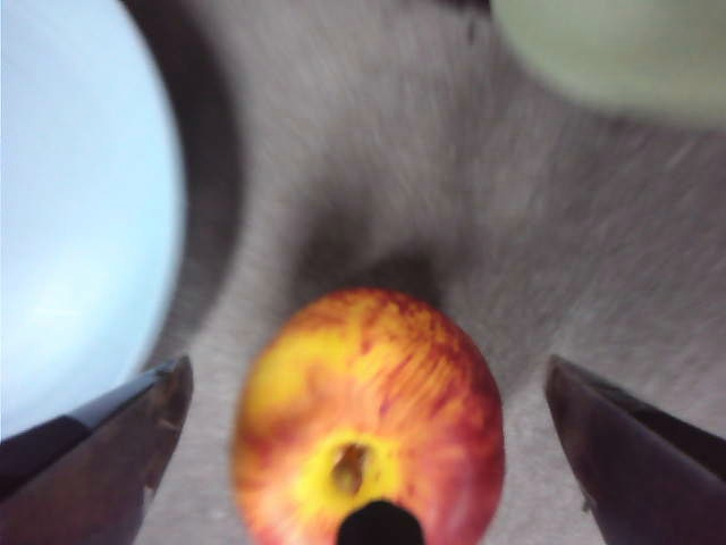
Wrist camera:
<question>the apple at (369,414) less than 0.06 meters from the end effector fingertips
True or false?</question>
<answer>True</answer>
